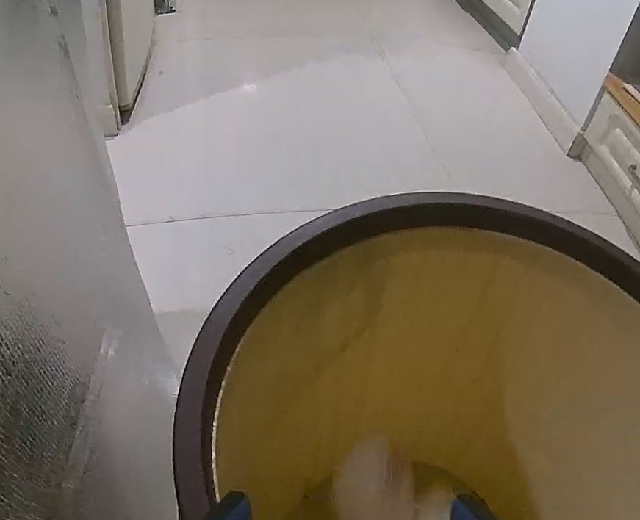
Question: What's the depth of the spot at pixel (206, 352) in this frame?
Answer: 7.8 inches.

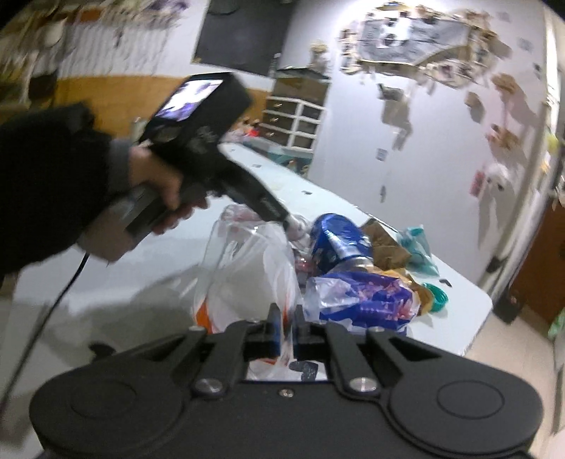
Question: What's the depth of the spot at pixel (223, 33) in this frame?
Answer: 52.9 inches.

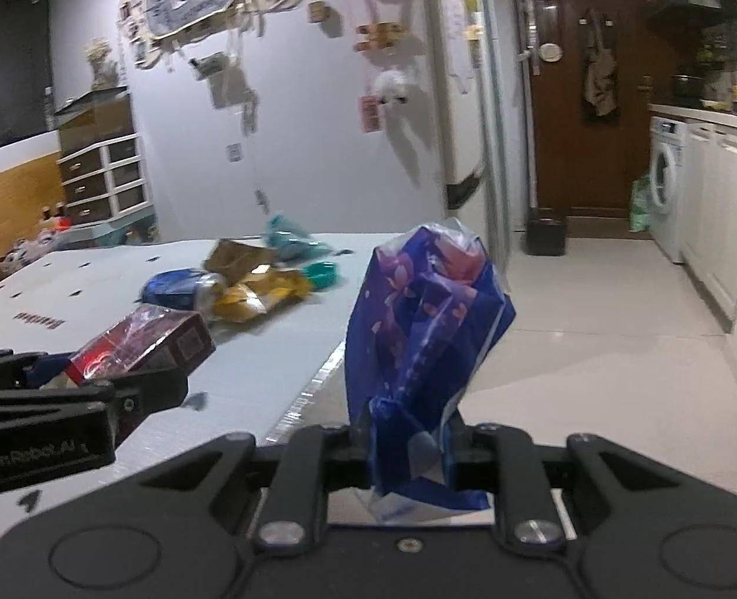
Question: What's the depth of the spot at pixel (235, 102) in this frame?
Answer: 49.9 inches.

